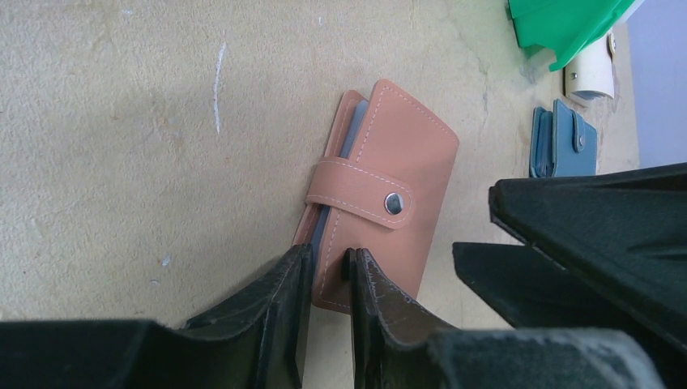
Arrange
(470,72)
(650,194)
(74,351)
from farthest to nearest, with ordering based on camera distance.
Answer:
(470,72)
(650,194)
(74,351)

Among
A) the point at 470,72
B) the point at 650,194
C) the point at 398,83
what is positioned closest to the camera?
the point at 650,194

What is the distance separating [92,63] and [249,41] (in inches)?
2.30

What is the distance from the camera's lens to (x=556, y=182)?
10.4 cm

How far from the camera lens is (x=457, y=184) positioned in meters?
0.242

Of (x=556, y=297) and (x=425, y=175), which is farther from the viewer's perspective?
(x=425, y=175)

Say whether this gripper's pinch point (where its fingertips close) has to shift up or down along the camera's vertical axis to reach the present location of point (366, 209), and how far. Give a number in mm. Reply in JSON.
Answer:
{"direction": "up", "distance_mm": 19}

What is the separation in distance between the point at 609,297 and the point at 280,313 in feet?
0.275

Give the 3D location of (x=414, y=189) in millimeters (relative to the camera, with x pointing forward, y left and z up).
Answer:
(171, -32, 4)

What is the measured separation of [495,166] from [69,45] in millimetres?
263

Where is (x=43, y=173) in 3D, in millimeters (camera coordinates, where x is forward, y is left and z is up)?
(106, 94, 7)

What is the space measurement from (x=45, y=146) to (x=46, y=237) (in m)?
0.028

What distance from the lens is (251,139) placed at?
14.8 cm

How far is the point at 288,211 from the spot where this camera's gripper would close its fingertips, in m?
0.029

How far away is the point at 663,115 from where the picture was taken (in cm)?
54.7

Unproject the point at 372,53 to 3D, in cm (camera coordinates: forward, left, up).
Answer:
(19.1, -1.3, 8.0)

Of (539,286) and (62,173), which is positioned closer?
(62,173)

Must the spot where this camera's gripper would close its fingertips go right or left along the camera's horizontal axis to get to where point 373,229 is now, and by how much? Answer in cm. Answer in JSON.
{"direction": "right", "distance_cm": 1.9}

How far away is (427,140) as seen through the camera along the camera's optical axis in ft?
0.575

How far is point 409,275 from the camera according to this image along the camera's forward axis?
174 mm

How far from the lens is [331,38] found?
0.174 m

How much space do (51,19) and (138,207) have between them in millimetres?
63

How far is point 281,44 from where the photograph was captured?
6.17 inches

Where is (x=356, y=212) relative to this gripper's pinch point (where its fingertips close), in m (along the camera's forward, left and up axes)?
(0.001, -0.011, 0.018)

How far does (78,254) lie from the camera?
111 millimetres

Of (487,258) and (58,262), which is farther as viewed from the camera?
(487,258)

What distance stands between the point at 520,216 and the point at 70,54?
14.8cm
